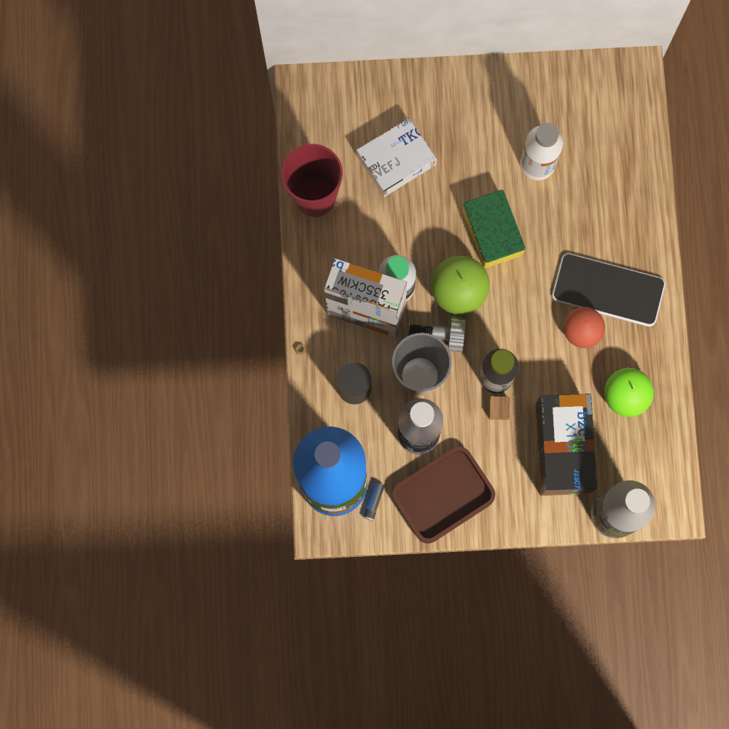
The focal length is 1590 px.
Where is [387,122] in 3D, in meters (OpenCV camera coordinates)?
(0.032, -0.341, 2.240)

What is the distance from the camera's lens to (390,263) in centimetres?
208.9

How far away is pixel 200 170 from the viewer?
9.392 ft

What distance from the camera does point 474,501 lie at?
7.013 ft

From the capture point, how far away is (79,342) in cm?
280.6

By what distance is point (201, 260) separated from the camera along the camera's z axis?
2832 millimetres

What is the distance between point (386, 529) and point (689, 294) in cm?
93.9

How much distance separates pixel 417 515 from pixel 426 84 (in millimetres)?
610

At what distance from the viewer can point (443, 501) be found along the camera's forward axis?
84.18 inches

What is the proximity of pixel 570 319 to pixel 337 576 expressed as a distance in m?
0.79

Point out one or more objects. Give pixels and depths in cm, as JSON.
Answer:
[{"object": "battery", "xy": [374, 501], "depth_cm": 212.8}, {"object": "box", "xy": [365, 297], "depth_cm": 202.2}]

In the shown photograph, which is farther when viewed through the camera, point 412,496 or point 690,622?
point 690,622

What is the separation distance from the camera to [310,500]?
201.7cm

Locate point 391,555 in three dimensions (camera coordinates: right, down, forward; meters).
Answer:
(0.047, 0.329, 2.734)

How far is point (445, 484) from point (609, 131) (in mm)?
550

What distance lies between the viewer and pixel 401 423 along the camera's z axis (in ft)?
6.65

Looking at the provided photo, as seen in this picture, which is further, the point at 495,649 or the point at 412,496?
the point at 495,649
